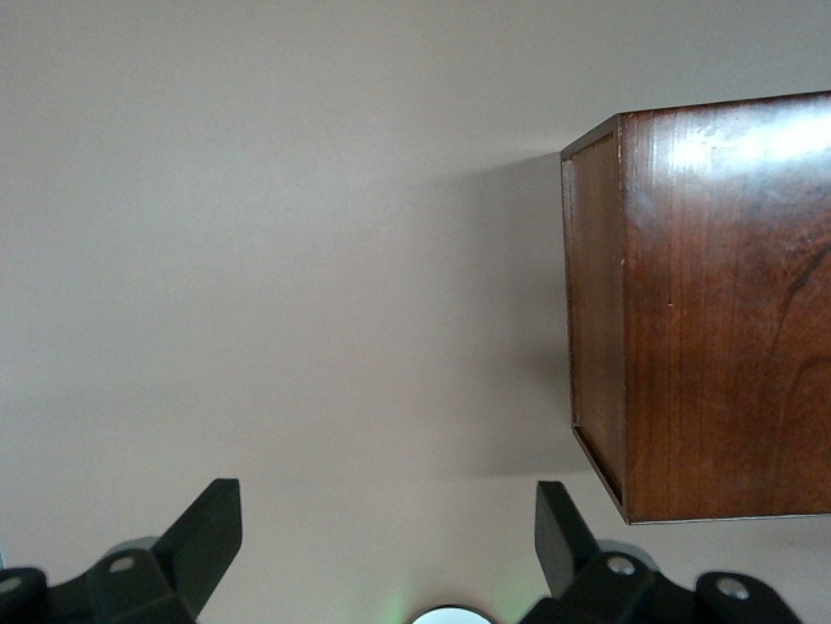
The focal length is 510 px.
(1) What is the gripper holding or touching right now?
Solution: Nothing
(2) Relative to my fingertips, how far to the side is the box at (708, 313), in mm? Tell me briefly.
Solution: 240 millimetres to the right.
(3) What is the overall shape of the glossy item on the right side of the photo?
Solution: Boxy, with flat rectangular faces
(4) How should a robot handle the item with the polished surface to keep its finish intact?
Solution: Gently, without scraping or scratching it
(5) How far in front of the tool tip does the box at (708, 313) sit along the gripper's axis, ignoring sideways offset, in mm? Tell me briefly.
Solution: About 240 millimetres.
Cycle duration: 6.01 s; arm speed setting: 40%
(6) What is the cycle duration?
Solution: 6.01 s
